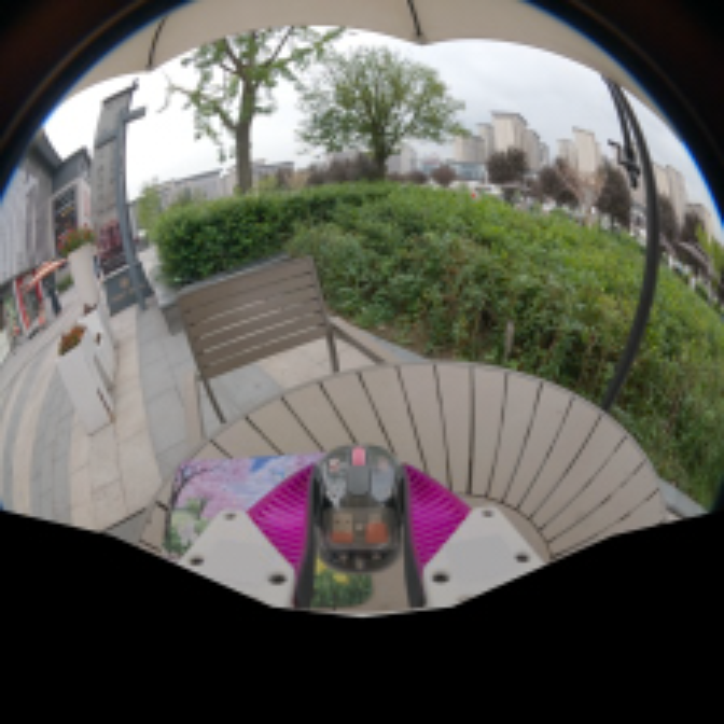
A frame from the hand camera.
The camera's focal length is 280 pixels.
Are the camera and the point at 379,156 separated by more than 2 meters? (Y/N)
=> Y
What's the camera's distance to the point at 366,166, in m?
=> 5.212 meters
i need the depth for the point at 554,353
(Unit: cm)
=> 131.1 centimeters
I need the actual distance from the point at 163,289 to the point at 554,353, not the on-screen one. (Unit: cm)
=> 386.8 centimeters
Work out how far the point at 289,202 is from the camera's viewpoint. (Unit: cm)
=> 313.3 centimeters
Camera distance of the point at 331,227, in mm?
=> 2519 millimeters
